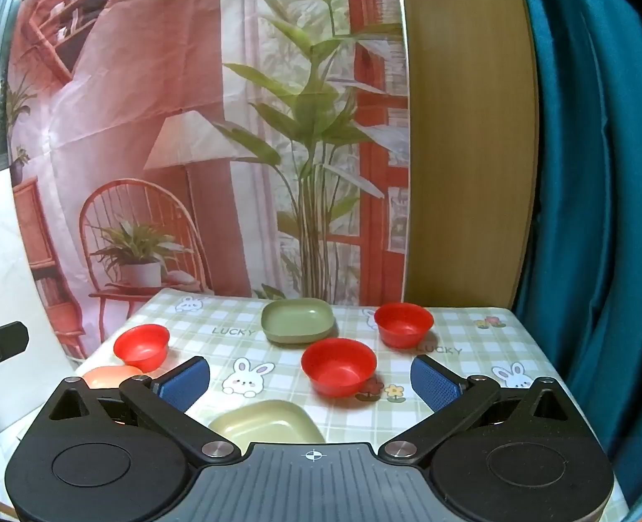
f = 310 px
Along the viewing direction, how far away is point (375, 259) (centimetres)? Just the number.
71.2
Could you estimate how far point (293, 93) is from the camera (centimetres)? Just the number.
57.3
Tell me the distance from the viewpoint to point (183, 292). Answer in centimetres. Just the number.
78.9
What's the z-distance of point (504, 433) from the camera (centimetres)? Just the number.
5.4
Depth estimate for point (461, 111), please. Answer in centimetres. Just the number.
55.8
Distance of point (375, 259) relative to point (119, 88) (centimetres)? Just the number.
75.9
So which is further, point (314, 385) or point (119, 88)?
point (119, 88)
